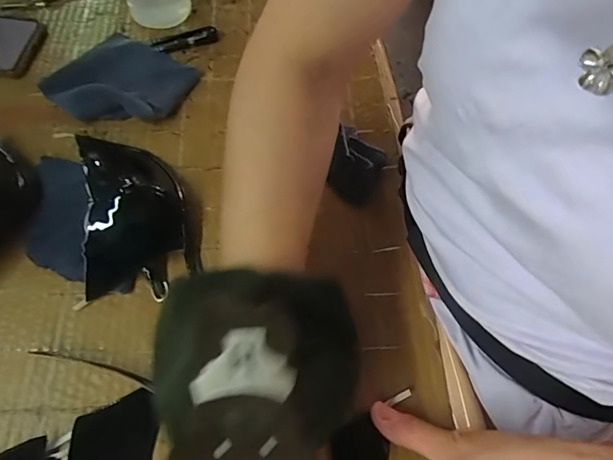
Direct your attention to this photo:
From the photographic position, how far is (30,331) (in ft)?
1.08

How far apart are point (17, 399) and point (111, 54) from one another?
326 millimetres

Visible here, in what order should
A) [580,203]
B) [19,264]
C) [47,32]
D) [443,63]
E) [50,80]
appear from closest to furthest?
[580,203] < [443,63] < [19,264] < [50,80] < [47,32]

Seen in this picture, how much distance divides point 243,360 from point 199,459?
55mm

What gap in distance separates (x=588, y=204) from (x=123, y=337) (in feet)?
1.00

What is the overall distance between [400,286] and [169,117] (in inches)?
10.53

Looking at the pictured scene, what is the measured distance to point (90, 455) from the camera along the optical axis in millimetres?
359

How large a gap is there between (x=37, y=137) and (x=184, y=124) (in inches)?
5.07

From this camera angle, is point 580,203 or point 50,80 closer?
point 580,203

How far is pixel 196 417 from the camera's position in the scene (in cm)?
23.2

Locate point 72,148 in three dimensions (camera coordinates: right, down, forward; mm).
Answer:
(-206, -72, 393)

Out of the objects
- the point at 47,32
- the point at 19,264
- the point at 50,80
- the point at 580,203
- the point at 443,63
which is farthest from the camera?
the point at 47,32

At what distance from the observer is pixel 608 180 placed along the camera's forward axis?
162mm

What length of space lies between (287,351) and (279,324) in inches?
0.60

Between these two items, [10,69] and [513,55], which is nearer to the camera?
[513,55]

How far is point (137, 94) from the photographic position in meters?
0.43

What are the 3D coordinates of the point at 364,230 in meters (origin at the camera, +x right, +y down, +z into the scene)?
(0.049, 0.000, 0.374)

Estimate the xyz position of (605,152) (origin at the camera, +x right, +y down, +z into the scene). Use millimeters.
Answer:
(108, -28, 160)

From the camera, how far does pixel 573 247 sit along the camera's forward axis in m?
0.18

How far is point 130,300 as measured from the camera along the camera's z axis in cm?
34.4

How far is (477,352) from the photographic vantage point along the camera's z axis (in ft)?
1.03

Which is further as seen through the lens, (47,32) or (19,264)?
(47,32)

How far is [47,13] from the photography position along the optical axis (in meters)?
0.49
